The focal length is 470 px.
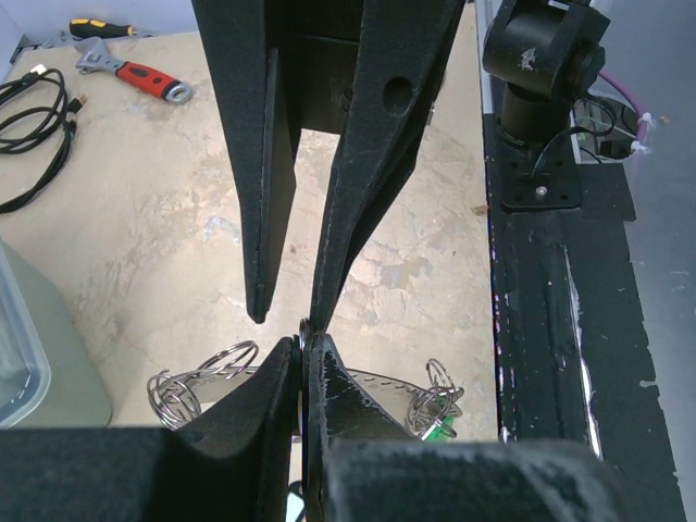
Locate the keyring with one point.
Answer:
[383,382]

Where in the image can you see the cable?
(10, 131)

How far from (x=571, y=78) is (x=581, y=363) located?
0.724 feet

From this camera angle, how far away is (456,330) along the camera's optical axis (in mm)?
398

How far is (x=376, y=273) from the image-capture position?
1.429 ft

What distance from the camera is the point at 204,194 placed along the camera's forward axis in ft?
1.697

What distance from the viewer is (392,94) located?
118 millimetres

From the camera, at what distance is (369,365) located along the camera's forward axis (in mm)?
394

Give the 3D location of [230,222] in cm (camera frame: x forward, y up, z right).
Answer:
(49.3, 4.1, -12.6)

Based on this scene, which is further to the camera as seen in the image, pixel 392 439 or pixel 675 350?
pixel 675 350

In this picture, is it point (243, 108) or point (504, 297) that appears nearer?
point (243, 108)

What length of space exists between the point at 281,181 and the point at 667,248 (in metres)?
0.386

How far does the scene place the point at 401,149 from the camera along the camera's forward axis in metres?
0.128

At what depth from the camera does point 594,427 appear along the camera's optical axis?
33.9 centimetres

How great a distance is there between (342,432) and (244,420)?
0.018 metres

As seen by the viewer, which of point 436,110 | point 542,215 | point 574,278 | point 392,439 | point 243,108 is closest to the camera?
point 392,439

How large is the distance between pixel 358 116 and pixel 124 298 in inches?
16.64

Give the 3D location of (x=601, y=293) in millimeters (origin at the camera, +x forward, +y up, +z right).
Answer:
(388, -26, 208)

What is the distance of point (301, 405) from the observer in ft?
0.427
